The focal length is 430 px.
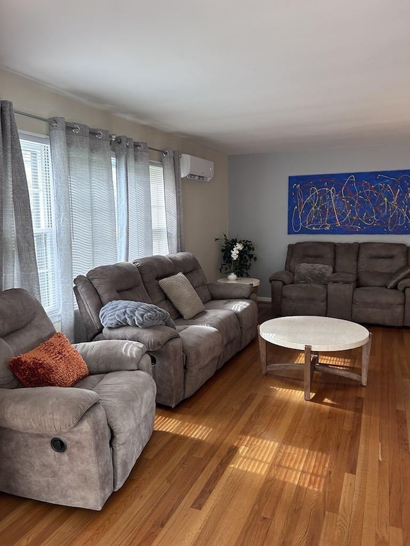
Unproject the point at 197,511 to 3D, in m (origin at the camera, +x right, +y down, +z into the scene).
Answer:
(-0.04, 1.15, 2.06)

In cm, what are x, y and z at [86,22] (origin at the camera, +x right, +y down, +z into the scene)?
(-57, -122, 208)

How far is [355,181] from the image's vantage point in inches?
236

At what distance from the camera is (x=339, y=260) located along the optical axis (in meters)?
5.92

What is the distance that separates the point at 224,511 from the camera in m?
2.06

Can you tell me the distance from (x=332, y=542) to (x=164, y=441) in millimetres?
1169

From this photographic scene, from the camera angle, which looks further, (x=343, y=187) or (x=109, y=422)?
(x=343, y=187)

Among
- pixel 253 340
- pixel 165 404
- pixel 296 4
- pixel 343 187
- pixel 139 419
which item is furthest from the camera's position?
pixel 343 187

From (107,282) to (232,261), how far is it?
3168 mm

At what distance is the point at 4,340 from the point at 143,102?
2.23 m

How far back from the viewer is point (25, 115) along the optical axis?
118 inches

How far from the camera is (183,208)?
536 cm

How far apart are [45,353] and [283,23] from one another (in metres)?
2.13

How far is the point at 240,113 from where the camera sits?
3922 millimetres

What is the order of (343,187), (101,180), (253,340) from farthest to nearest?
(343,187), (253,340), (101,180)

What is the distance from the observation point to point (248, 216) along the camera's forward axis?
265 inches

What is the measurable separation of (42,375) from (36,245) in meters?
1.33

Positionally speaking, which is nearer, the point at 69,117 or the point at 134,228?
the point at 69,117

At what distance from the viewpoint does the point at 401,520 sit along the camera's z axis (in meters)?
1.99

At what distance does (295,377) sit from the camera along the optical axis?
3.71m

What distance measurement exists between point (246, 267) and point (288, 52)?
166 inches

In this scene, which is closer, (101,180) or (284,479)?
(284,479)

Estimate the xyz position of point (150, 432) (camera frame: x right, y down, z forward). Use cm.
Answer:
(-33, 97, 262)
